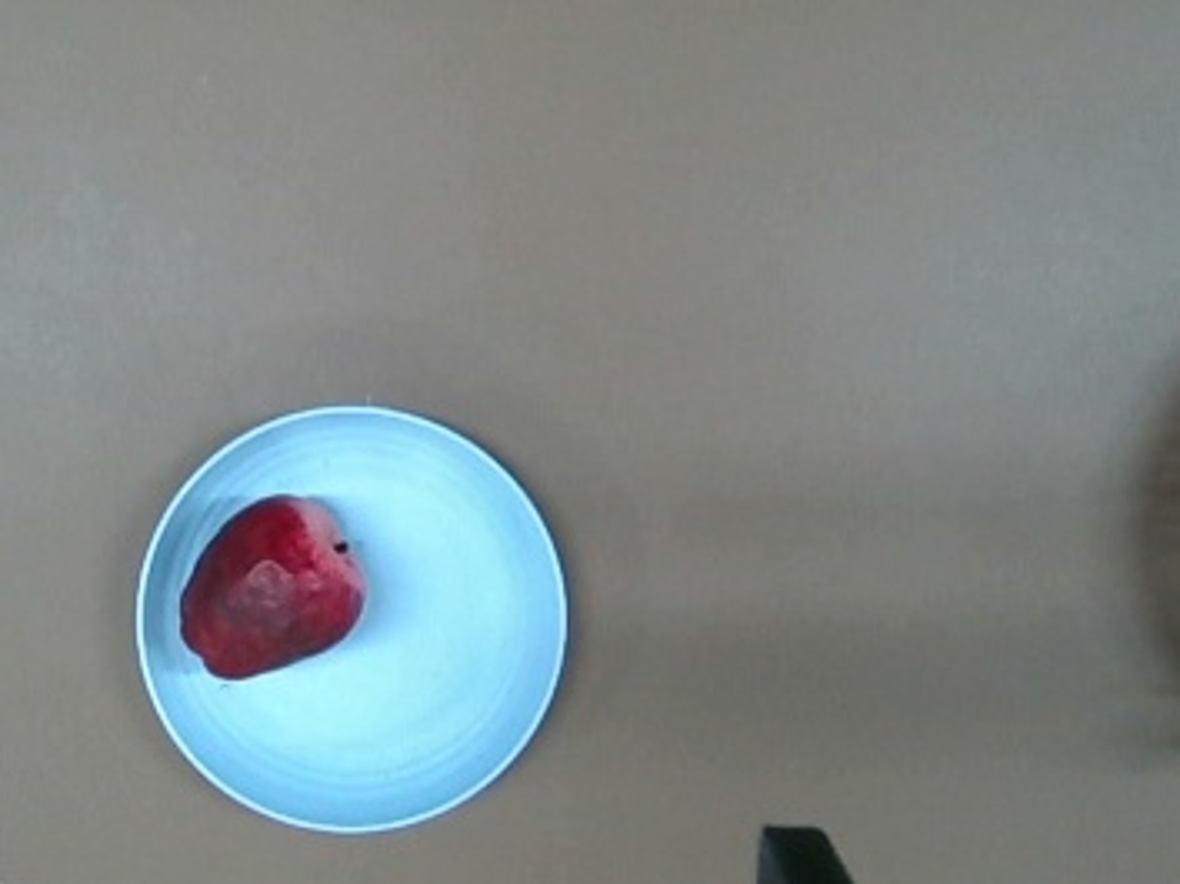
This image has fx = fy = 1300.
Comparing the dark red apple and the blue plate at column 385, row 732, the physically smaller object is the dark red apple.
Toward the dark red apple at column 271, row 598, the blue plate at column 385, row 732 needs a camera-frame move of 4 cm left, 7 cm up and 7 cm back.
